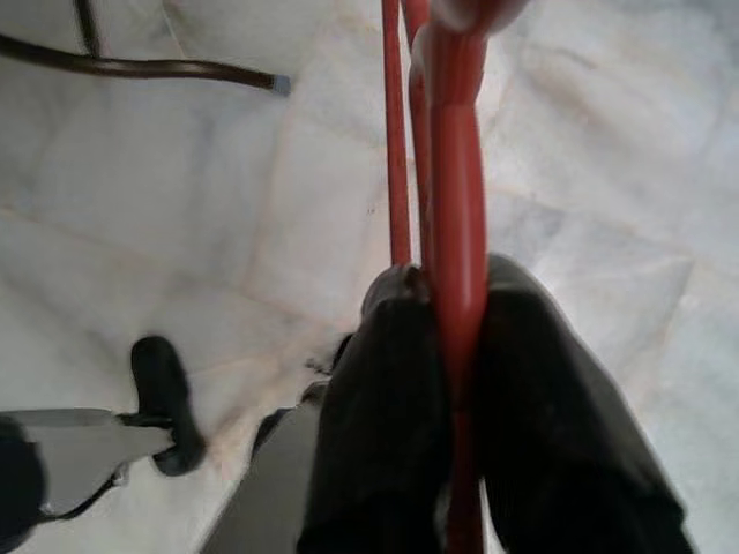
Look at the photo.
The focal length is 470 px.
**Question:** Is the spot at pixel (678, 122) at less than 49 centimeters from the camera? Yes or no?
**Answer:** No

**Question:** Depth of the spot at pixel (670, 349) from the viewer?
**Answer:** Roughly 64.0 centimeters

**Question:** Measure how far the spot at pixel (305, 135) and the spot at pixel (568, 85) are from each other.
**Answer:** Roughly 37.4 centimeters

